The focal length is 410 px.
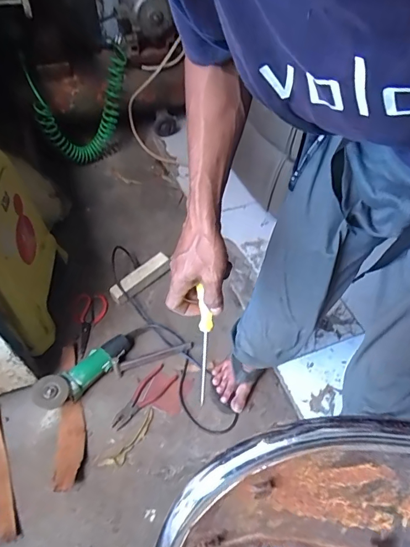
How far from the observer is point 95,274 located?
1226 mm

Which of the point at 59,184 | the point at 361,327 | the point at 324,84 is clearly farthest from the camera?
the point at 59,184

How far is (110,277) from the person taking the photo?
121.1 centimetres

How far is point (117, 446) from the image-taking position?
950 mm

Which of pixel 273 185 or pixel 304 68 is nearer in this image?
pixel 304 68

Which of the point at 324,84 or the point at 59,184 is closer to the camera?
the point at 324,84

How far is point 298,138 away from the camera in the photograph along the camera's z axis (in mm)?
1116

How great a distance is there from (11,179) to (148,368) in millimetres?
569

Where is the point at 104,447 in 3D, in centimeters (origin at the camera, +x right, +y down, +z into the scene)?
(-23.3, 40.3, 95.0)

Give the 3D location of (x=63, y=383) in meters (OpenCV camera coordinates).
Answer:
(-0.335, 0.259, 0.967)

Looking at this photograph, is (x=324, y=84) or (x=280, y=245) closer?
(x=324, y=84)

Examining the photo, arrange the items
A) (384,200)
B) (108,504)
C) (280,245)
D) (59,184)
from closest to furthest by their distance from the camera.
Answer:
(384,200), (280,245), (108,504), (59,184)

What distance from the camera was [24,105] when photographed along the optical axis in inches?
61.68

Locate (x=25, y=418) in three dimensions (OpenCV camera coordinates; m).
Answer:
(-0.427, 0.344, 0.971)

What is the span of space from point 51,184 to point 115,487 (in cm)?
97.9

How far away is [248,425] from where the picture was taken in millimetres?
1012

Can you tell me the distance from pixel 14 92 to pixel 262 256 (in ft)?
3.58

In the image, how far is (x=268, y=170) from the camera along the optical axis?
120.1 cm

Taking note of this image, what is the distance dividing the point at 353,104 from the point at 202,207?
0.22 m

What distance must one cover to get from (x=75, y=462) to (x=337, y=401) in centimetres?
64.4

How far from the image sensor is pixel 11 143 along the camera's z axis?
5.067 ft

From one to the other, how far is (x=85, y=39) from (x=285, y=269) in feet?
4.28

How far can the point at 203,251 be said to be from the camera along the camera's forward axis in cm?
48.7
